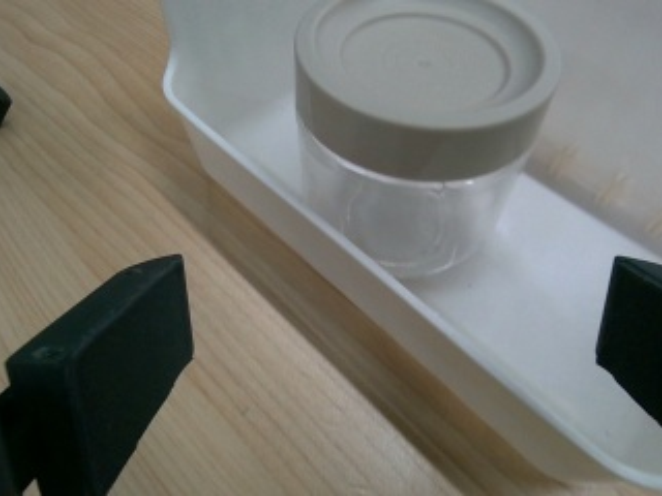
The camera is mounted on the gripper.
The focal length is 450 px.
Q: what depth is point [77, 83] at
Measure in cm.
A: 26.8 cm.
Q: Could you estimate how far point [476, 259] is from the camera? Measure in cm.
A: 19.2 cm.
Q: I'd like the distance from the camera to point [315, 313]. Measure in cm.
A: 18.2 cm.
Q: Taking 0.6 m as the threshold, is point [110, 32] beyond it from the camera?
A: No.
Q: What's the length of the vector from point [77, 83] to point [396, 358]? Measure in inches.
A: 9.5 in.
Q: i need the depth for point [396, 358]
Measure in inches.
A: 6.7 in.
